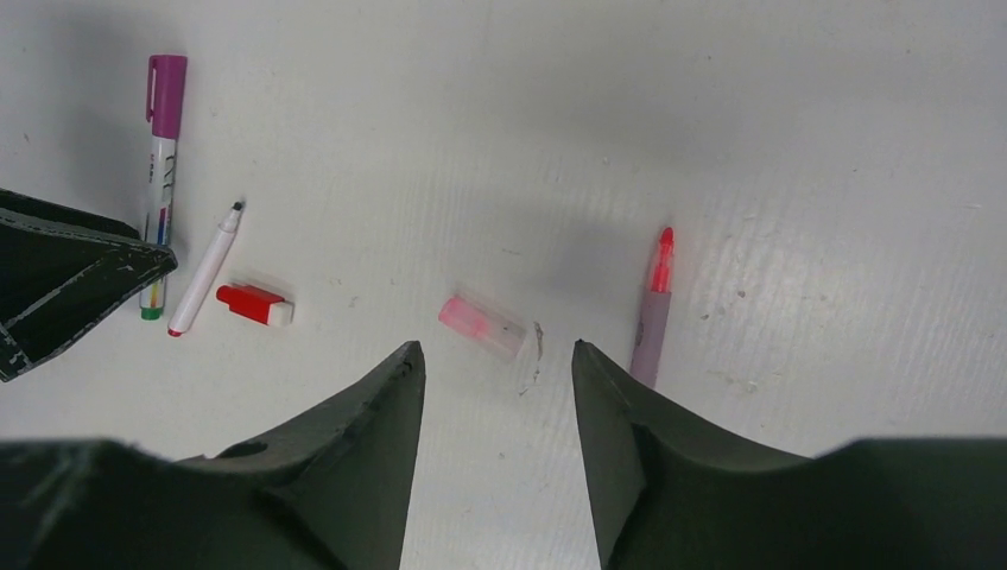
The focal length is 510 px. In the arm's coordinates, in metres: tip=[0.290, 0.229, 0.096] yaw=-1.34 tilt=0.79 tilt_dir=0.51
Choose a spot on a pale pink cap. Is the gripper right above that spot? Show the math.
Pale pink cap: at (480, 325)
Where the gripper would land: (551, 307)
Error right in the image: about -0.032 m
Error up in the image: about -0.009 m
Image right, in the arm's axes = (cos(yaw), sin(yaw)) = (cos(-1.34), sin(-1.34)) = (0.229, -0.973)
Image up, in the arm's axes = (-sin(yaw), cos(yaw)) = (0.973, 0.229)
Move = error right * image right + error up * image up = -0.032 * (0.229, -0.973) + (-0.009) * (0.973, 0.229) = (-0.016, 0.029) m
Target = tip + move = (0.290, 0.229) + (-0.016, 0.029) = (0.274, 0.258) m
Length of the move = sqrt((-0.016)^2 + 0.029^2) = 0.033 m
Lined up (within 0.02 m)? 0.033 >= 0.02, so no
